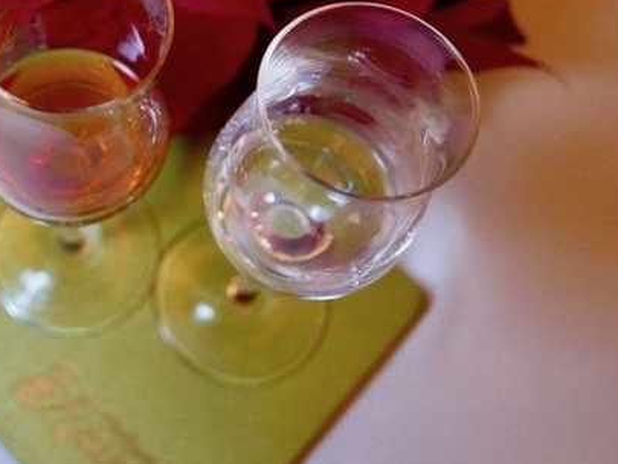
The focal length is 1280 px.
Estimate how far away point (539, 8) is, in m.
0.528
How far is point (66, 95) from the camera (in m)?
0.451
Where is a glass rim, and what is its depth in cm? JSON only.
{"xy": [437, 38], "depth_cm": 40.1}
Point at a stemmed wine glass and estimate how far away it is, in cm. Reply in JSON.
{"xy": [67, 122], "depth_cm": 39.6}
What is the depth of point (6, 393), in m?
0.470
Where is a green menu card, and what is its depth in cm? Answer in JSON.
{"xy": [93, 385], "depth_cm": 47.4}
